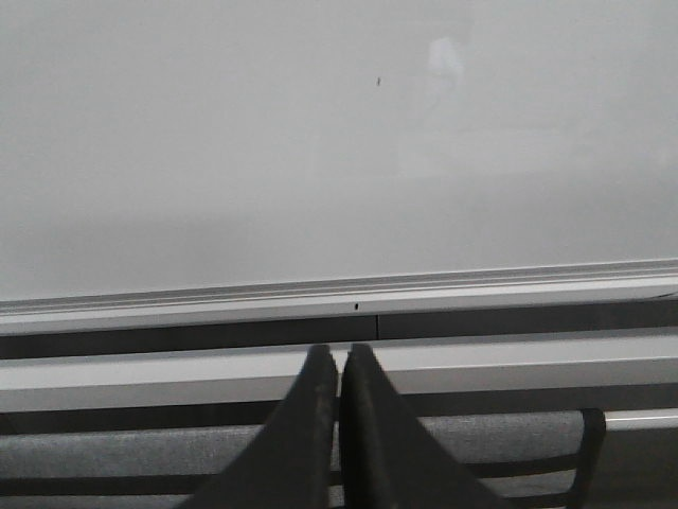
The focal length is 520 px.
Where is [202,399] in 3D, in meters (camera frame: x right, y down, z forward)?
(-0.075, 0.090, 0.287)

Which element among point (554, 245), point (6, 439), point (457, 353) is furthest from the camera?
point (6, 439)

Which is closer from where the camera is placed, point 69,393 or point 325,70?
point 325,70

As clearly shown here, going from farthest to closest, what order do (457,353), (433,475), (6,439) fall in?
(6,439)
(457,353)
(433,475)

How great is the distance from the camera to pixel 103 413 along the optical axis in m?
0.301

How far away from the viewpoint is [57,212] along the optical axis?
0.220 m

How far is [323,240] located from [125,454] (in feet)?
0.670

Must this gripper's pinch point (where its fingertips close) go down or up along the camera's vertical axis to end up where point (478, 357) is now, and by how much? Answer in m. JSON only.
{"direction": "down", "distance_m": 0.030}

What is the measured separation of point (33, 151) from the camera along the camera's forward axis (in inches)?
8.14

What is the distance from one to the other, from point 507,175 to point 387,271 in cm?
6.8

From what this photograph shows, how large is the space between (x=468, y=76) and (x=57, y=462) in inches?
12.93

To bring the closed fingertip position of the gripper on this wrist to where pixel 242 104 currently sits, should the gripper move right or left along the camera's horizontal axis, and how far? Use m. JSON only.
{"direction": "left", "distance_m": 0.035}

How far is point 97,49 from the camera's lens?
186mm

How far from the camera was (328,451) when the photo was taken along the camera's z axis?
0.242ft

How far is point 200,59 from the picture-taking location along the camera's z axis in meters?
0.182

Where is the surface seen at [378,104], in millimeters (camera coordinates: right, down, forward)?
(14, -46, 189)

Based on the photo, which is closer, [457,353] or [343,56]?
[343,56]

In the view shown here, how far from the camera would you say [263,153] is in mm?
201

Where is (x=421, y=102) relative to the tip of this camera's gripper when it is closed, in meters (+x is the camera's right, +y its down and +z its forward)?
(0.030, -0.080, 0.072)

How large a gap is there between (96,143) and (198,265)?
2.61 inches

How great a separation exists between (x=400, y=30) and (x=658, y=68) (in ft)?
0.288

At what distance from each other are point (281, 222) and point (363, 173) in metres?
0.042

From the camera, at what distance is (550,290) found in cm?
23.7

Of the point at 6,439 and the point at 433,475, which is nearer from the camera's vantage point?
the point at 433,475

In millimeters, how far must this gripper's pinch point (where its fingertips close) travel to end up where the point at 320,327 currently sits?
145

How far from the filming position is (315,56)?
17.9 centimetres

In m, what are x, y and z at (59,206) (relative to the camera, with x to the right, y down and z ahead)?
(-0.116, -0.011, 0.219)
